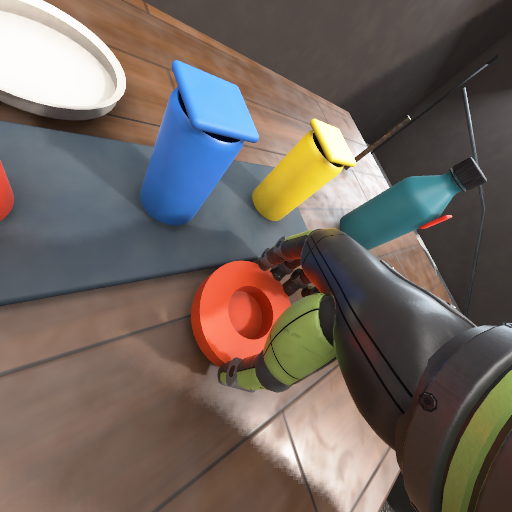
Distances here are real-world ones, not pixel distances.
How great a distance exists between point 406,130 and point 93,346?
13.075ft

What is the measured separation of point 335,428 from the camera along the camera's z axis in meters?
0.222

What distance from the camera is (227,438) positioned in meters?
0.166

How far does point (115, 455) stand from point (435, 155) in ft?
12.564

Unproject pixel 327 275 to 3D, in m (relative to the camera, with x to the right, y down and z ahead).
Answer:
(0.032, 0.009, 0.104)

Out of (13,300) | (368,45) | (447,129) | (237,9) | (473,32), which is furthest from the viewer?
(447,129)

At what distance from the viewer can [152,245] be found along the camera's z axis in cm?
18.2

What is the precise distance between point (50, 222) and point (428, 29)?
121.74 inches

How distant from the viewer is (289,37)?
164.3cm

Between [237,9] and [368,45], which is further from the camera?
[368,45]

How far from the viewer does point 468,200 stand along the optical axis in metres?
2.681

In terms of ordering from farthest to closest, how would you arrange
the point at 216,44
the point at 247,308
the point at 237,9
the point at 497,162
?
the point at 497,162, the point at 237,9, the point at 216,44, the point at 247,308

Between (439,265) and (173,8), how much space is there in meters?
3.626

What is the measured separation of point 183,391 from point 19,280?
121 millimetres

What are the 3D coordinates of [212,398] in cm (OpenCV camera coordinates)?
(-3.2, 10.6, 17.1)

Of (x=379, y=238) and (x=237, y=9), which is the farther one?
(x=237, y=9)

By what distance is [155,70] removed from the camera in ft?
0.896

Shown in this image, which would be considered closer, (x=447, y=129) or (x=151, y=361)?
(x=151, y=361)

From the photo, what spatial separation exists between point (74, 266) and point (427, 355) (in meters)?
0.185

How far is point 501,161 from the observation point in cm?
244.7

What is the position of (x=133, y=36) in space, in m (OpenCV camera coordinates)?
(-0.146, -0.262, 0.274)

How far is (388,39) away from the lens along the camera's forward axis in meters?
1.923

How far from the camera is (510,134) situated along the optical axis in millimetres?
2376
